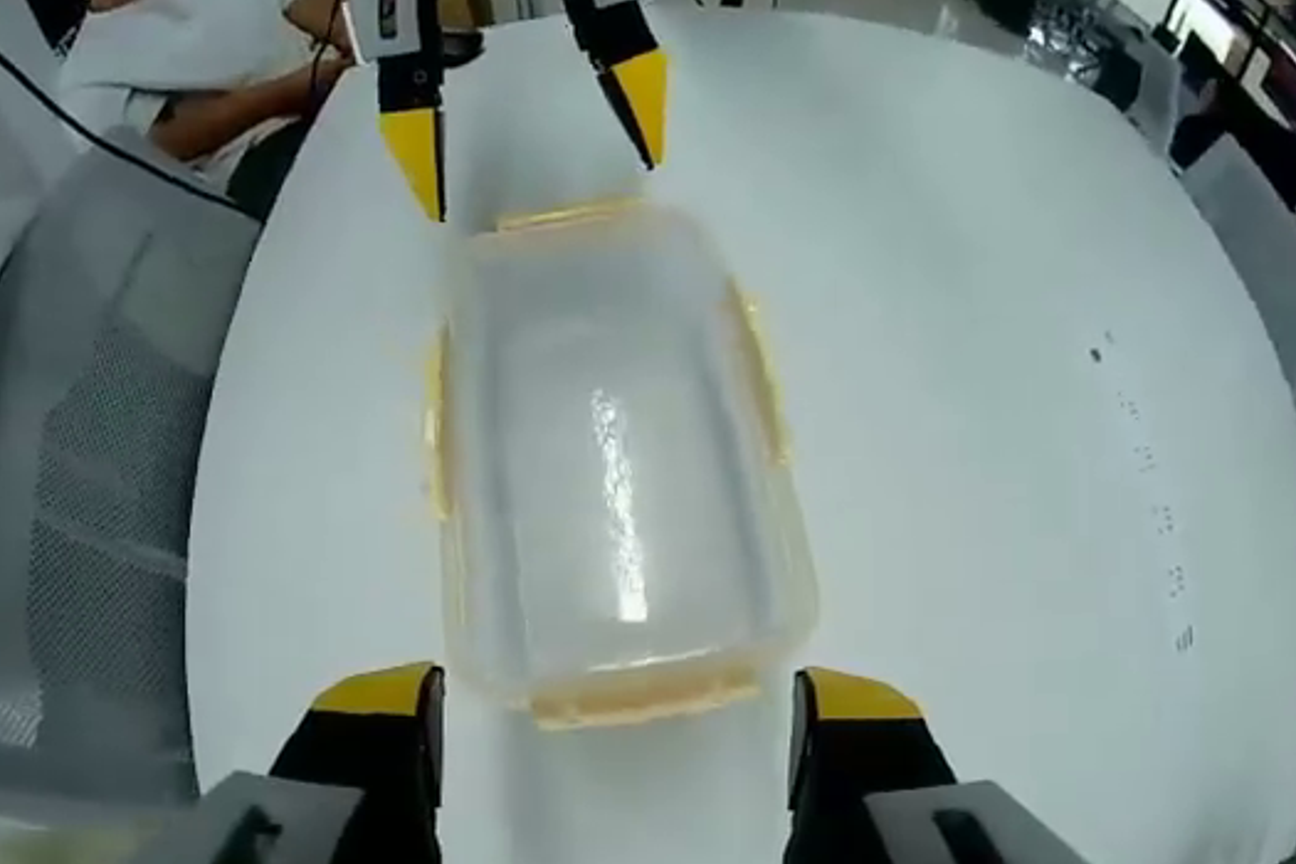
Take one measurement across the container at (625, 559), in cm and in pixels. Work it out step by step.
True size ≈ 16.1 cm
Opposite edges: (435, 486), (785, 442)
Size in the image = √((785 - 435)² + (486 - 442)²) = 353 px
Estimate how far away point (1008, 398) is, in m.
0.231
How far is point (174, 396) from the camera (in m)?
0.298
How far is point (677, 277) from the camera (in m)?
0.273
